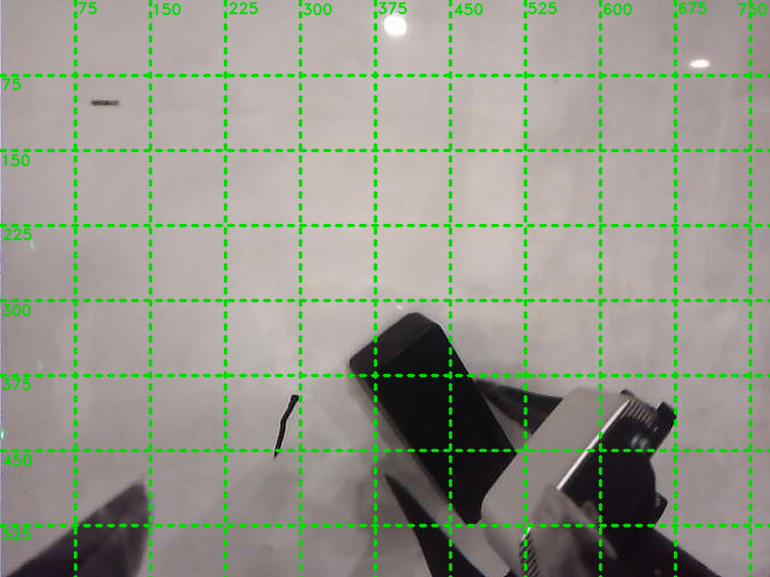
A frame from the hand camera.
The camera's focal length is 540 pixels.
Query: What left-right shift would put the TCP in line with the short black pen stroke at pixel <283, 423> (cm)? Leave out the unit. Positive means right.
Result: -5.2
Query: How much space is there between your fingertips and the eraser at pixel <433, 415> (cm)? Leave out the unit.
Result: 20.6
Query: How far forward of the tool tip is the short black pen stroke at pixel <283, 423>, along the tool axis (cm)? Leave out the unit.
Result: 15.7
